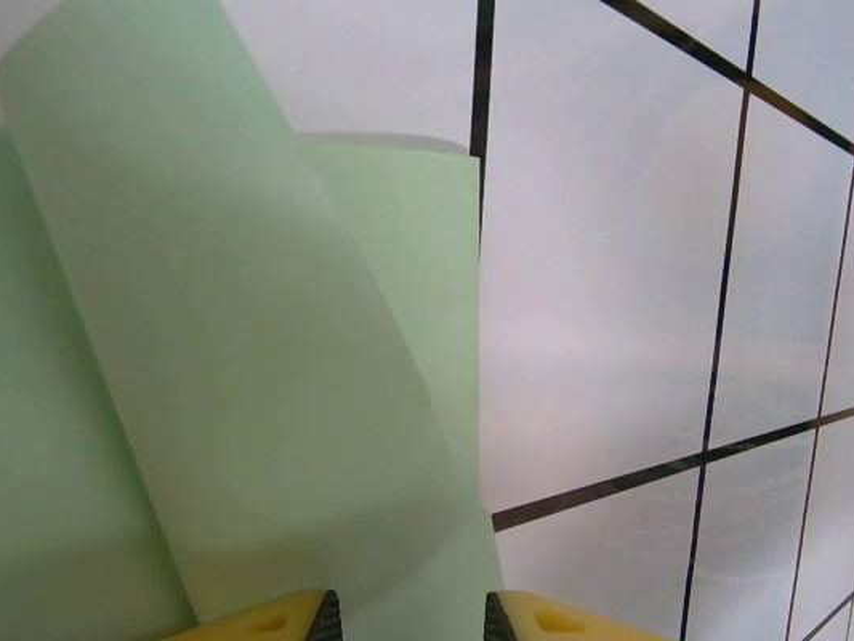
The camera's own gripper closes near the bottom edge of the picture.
From the end effector fingertips to the green paper at pixel <294, 449> it is 3 centimetres.
